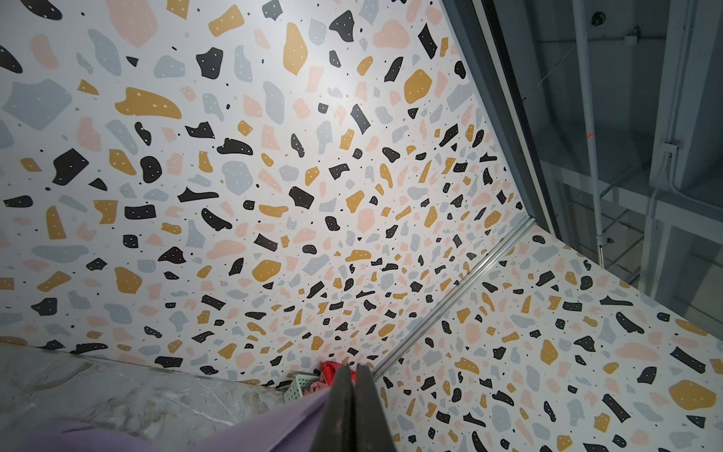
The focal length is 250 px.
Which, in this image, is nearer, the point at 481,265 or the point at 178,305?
the point at 178,305

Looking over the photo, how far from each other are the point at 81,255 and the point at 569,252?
118.4cm

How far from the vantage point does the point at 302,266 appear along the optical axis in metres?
0.633

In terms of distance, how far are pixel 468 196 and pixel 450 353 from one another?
503 mm

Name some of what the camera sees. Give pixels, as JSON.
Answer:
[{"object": "cloth", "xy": [253, 430]}]

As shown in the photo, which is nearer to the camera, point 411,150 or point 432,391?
point 411,150

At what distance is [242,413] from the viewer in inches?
25.97

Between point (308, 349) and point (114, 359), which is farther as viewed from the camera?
point (308, 349)

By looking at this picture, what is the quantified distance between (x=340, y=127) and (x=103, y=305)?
56.5cm

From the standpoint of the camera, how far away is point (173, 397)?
1.872 feet

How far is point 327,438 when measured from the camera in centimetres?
6.2

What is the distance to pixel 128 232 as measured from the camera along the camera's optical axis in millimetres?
447

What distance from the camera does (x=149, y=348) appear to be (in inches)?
22.78

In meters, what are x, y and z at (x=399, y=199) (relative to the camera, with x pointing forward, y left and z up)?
(0.644, -0.109, 0.089)

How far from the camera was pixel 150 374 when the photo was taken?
1.872ft

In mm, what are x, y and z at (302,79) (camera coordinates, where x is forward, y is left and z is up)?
(434, 93, 253)

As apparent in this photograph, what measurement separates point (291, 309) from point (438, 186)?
0.500 metres

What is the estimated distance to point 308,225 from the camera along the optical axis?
581 mm
